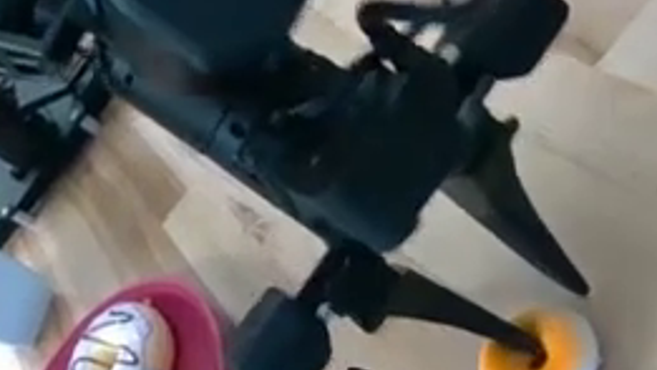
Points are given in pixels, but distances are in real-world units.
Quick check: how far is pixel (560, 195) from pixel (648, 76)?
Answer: Estimated: 6.5 cm.
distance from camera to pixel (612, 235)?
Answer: Roughly 35.4 cm from the viewpoint.
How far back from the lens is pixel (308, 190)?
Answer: Roughly 27.3 cm.
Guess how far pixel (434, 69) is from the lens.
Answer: 28.0 cm or so.
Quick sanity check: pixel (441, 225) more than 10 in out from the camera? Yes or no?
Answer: yes
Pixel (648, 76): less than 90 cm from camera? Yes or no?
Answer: yes
